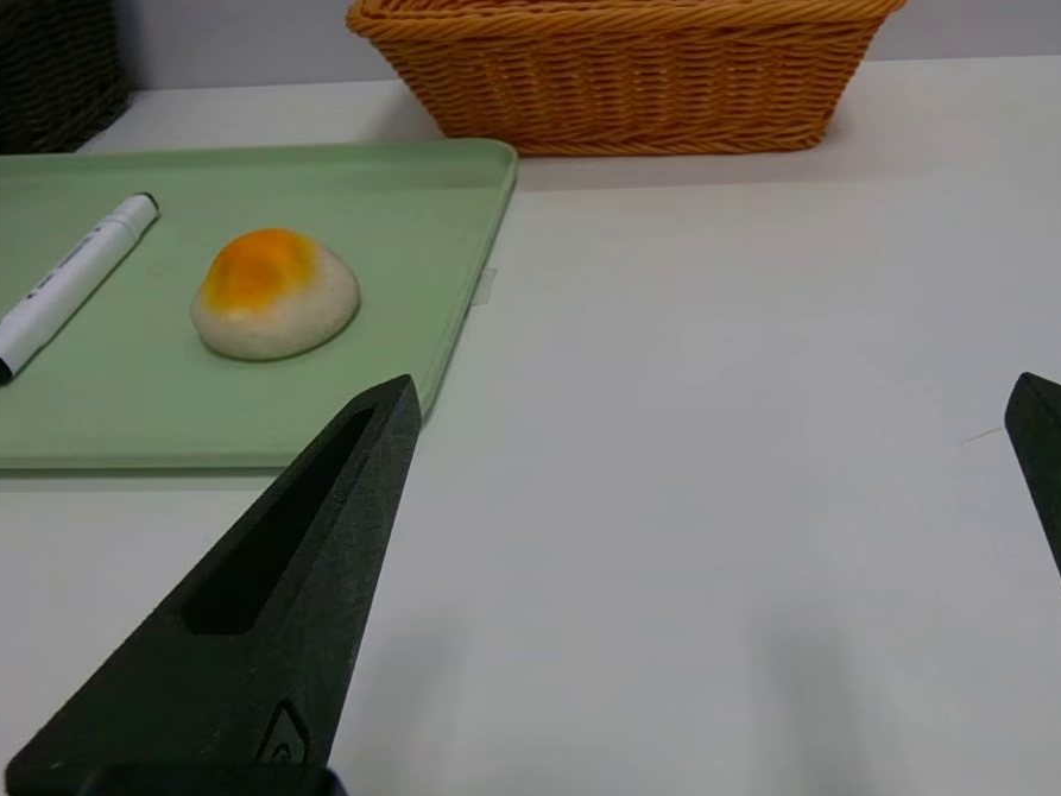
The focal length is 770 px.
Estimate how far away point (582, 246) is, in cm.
37.0
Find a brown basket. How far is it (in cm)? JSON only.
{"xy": [556, 75], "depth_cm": 40.5}
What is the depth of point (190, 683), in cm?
6.8
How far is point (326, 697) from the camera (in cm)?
8.6
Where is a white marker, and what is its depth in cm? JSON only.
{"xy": [38, 316], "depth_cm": 32.5}
